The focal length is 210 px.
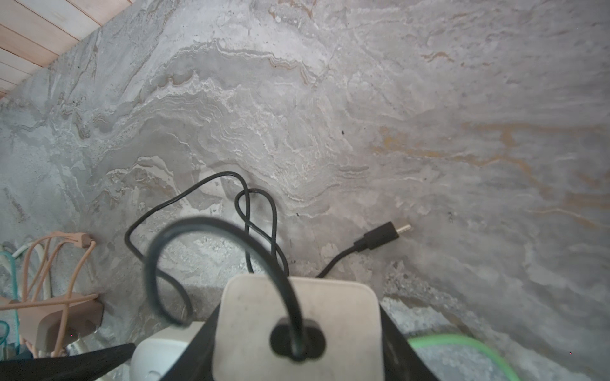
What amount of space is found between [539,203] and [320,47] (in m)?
0.142

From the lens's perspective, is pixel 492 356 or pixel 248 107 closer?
pixel 492 356

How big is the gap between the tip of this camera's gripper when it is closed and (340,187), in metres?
0.070

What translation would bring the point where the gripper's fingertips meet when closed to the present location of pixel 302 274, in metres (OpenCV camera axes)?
(0.009, 0.002, 0.040)

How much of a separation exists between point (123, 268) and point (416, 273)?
0.829 feet

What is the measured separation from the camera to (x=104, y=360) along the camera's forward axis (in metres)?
0.147

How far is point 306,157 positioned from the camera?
14.2cm

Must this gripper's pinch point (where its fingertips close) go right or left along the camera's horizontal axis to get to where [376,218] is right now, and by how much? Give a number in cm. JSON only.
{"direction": "right", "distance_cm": 5.0}

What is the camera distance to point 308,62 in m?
0.149

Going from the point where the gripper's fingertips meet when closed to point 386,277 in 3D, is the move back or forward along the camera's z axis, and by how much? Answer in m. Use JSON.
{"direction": "forward", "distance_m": 0.021}

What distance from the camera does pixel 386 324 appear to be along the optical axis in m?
0.071

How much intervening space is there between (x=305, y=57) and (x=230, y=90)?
0.220ft

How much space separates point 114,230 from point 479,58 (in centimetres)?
32.0

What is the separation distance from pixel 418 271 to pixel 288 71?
145mm

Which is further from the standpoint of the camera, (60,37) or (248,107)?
(60,37)

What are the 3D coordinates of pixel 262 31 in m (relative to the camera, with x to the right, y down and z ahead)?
(-0.021, -0.115, 0.169)

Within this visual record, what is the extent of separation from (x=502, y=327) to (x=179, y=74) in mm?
281

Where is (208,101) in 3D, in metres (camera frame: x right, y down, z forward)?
(-0.071, -0.070, 0.186)

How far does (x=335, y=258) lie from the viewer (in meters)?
0.126

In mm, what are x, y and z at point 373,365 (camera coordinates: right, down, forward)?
(24, 47, 60)

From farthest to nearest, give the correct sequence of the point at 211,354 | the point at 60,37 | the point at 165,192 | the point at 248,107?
the point at 60,37, the point at 165,192, the point at 248,107, the point at 211,354

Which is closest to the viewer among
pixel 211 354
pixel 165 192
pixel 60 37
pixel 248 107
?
pixel 211 354

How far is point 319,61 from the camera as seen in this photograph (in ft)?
0.479

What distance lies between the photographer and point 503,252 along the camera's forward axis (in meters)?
0.097

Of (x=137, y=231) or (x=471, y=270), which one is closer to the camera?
(x=471, y=270)

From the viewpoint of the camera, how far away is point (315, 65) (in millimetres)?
147

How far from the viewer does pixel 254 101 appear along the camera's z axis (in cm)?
16.6
